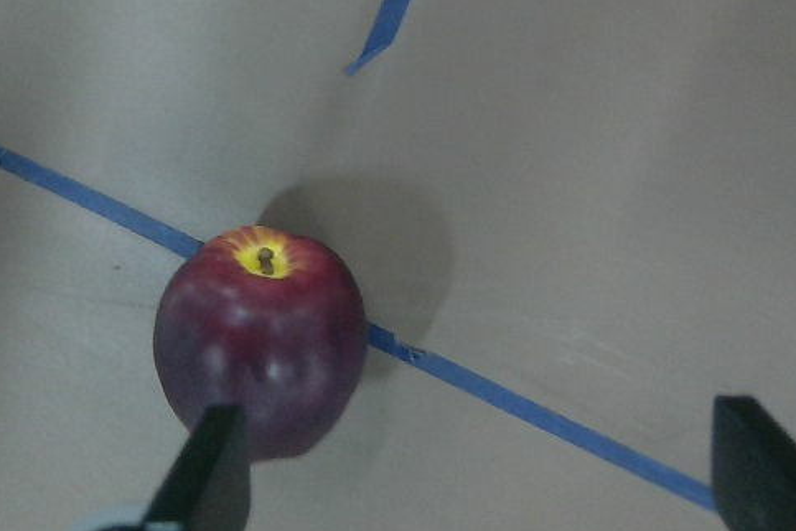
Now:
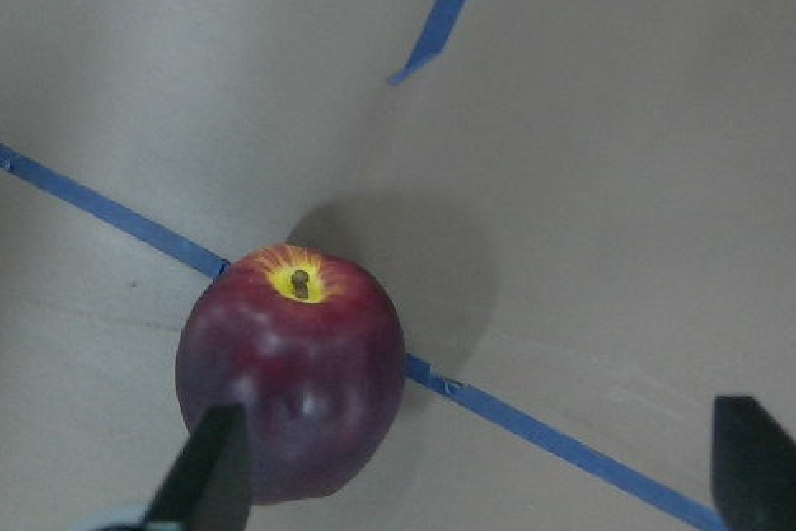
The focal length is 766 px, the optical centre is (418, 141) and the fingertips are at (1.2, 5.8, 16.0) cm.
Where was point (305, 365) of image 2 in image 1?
[270, 334]
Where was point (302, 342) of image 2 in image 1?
[266, 313]
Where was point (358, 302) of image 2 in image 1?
[319, 276]
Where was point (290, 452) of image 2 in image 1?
[259, 414]
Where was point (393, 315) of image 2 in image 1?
[353, 288]
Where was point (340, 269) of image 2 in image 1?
[303, 247]
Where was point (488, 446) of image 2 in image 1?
[451, 407]
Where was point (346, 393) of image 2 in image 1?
[309, 359]
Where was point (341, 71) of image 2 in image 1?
[301, 63]
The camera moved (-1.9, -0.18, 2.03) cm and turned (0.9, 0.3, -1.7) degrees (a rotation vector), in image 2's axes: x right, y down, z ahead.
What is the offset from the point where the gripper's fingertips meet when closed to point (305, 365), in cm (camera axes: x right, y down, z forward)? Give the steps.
Match in image 1: (270, 334)
Lens distortion: small
Without the rotation = (270, 334) rotated by (-0.9, -0.3, 1.7) degrees = (259, 342)
Shift in x = 259 - 305 = -46 px
Pixels from centre = 259 - 418 = -159 px
Depth = (focal length * move right - pixels from centre * move ahead) / shift = (766 * (-1.9) - (-159) * 2.03) / (-46) = (-1455.4 - (-322.77)) / (-46) = -1132.63 / (-46) = 24.6 cm
Right of the camera = (x - centre x) * depth / focal length = (305 - 418) * 24.6 / 766 = -3.6 cm
Down from the camera = (y - centre y) * depth / focal length = (365 - 141) * 24.6 / 766 = 7.2 cm
From the fingertips = (right, down, depth) - fingertips = (-3.6, 7.2, 24.6) - (1.2, 5.8, 16.0) = (-4.8, 1.4, 8.6) cm
Would closing now pinch that exact spot? no
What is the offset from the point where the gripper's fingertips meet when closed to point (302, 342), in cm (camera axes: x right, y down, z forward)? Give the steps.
Match in image 1: (266, 313)
Lens distortion: small
Without the rotation = (266, 313) rotated by (-0.9, -0.3, 1.7) degrees = (256, 321)
Shift in x = 256 - 302 = -46 px
Pixels from centre = 256 - 418 = -162 px
Depth = (focal length * move right - pixels from centre * move ahead) / shift = (766 * (-1.9) - (-162) * 2.03) / (-46) = (-1455.4 - (-328.86)) / (-46) = -1126.54 / (-46) = 24.5 cm
Right of the camera = (x - centre x) * depth / focal length = (302 - 418) * 24.5 / 766 = -3.7 cm
Down from the camera = (y - centre y) * depth / focal length = (342 - 141) * 24.5 / 766 = 6.4 cm
From the fingertips = (right, down, depth) - fingertips = (-3.7, 6.4, 24.5) - (1.2, 5.8, 16.0) = (-4.9, 0.6, 8.5) cm
Would closing now pinch that exact spot? no
